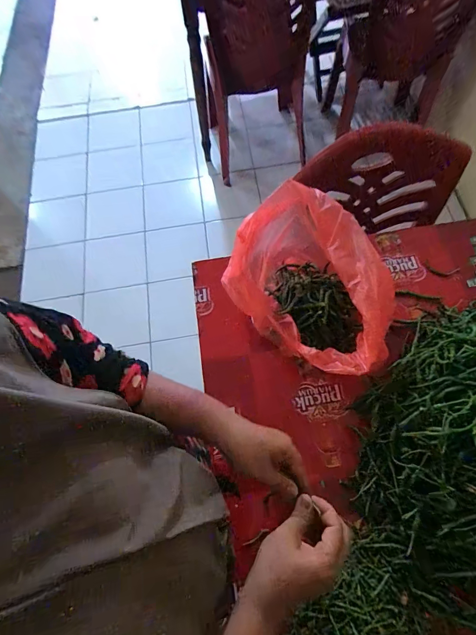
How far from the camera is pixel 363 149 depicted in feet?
2.325

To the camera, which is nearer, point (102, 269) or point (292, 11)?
point (292, 11)

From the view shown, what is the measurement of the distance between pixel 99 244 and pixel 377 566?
170.8 cm

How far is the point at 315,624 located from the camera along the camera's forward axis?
0.433m

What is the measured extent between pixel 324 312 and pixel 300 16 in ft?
4.203

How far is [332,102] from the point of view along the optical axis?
1890 mm

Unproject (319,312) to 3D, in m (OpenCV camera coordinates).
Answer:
(0.141, -0.006, 0.564)

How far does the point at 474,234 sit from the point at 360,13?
128.3 centimetres

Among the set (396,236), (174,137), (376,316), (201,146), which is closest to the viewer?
(376,316)

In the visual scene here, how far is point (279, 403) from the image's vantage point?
59.9 cm

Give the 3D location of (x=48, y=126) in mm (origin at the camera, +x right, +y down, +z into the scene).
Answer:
(-1059, -1060, 2034)

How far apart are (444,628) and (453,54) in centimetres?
197.3

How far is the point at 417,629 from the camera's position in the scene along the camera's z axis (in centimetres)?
41.1

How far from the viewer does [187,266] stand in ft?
5.791

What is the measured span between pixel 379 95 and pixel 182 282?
55.05 inches

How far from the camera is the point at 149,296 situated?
165.6 centimetres

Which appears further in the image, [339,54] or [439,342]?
[339,54]

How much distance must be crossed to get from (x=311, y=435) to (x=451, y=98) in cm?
178.9

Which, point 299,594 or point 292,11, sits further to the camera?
point 292,11

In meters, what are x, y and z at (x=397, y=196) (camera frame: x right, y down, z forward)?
(0.384, -0.285, 0.799)

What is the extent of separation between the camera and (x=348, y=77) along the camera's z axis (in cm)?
182.0

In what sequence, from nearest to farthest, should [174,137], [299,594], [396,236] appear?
[299,594], [396,236], [174,137]

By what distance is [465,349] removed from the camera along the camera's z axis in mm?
482
